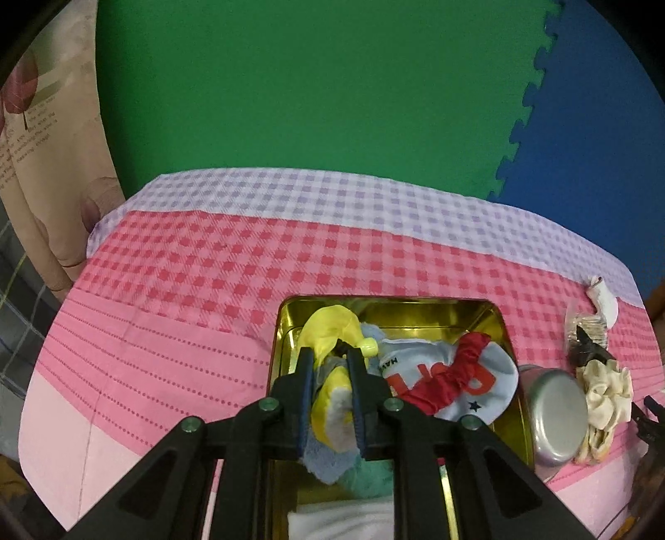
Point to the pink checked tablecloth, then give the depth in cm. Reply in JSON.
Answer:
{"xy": [175, 291], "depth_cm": 23.3}

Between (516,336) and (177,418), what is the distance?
12.99 inches

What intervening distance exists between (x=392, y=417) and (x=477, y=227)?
1.111ft

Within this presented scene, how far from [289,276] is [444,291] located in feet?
0.52

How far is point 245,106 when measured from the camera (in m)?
0.31

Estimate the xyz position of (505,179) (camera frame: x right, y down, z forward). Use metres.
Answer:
(0.307, -0.185, 0.334)

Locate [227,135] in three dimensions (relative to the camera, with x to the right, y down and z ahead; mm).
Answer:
(-168, -252, 349)

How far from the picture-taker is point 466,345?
0.539 feet

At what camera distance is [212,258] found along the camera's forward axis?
0.862 ft

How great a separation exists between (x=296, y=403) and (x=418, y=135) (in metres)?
0.39

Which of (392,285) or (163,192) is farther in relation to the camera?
(163,192)

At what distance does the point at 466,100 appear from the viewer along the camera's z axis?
0.833 feet

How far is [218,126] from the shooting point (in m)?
0.34

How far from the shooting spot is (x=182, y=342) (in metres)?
0.20

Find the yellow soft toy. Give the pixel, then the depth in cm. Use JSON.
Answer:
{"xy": [333, 332], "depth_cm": 13.1}

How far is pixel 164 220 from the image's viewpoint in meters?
0.31

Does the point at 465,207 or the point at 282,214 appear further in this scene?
the point at 465,207

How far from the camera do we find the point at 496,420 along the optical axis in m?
0.15

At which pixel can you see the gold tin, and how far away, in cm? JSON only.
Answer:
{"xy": [287, 328], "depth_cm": 17.5}

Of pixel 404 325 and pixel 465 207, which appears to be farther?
pixel 465 207
